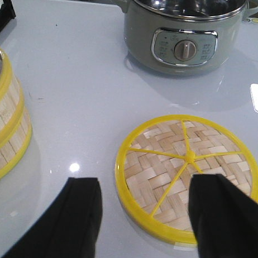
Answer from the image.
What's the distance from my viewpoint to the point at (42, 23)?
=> 0.688m
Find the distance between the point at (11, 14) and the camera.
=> 0.686m
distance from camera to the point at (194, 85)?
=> 0.559m
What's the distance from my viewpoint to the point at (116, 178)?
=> 0.405m
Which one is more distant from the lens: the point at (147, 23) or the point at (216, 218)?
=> the point at (147, 23)
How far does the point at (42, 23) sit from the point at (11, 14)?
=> 0.078m
